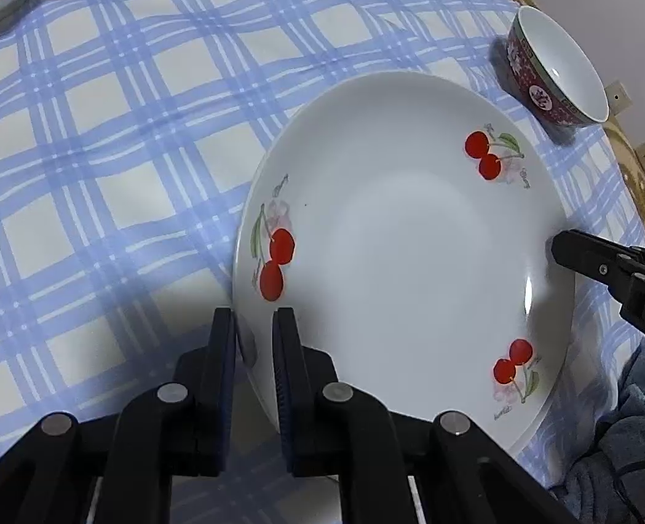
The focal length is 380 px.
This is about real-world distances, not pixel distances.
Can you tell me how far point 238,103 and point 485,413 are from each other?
0.20m

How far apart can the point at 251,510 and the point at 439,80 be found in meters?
0.22

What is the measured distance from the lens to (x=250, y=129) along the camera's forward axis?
17.2cm

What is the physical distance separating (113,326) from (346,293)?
9.8 cm

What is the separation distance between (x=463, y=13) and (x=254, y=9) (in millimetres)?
196

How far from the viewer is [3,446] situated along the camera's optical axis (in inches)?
4.06

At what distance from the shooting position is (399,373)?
16.3 cm

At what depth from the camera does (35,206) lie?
0.418 ft

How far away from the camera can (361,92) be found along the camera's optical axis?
0.508 ft

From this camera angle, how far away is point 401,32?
0.21 metres

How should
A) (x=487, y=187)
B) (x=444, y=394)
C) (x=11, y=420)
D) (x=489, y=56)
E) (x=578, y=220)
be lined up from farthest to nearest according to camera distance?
1. (x=489, y=56)
2. (x=578, y=220)
3. (x=487, y=187)
4. (x=444, y=394)
5. (x=11, y=420)

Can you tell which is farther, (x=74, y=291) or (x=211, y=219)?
(x=211, y=219)

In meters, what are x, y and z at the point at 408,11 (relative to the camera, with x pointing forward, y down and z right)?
(0.235, -0.183, 0.073)

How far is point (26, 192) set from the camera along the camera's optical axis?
127 millimetres

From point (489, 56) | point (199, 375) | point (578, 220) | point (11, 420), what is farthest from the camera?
point (489, 56)

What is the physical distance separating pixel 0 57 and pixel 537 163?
1.015 ft

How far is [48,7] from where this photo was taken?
0.469 ft

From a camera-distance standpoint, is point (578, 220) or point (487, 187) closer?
point (487, 187)

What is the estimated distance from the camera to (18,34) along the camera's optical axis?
13.5 cm

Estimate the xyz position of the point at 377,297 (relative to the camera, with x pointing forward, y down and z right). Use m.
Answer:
(0.167, 0.016, 0.025)

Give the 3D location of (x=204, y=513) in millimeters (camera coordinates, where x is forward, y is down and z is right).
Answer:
(131, 110, -44)

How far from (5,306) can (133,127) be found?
0.10 metres

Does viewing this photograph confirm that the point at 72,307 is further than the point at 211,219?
No
